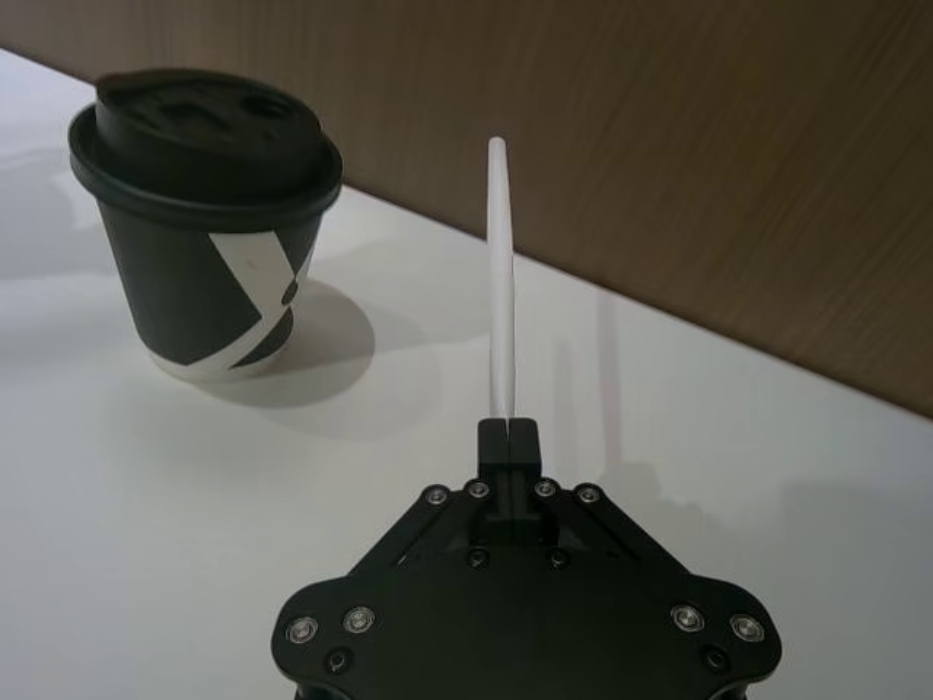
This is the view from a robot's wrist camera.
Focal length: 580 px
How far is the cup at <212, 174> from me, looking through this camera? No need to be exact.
Around 18 cm.
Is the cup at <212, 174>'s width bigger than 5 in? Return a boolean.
false
